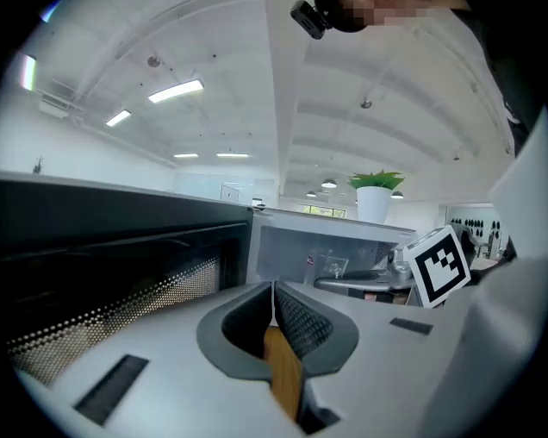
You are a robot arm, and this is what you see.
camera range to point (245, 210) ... 17.6 centimeters.
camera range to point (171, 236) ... 7.3 centimeters.
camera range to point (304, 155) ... 536.7 centimeters.
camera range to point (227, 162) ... 581.0 centimeters.
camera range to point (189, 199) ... 8.0 centimeters.
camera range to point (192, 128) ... 390.2 centimeters.
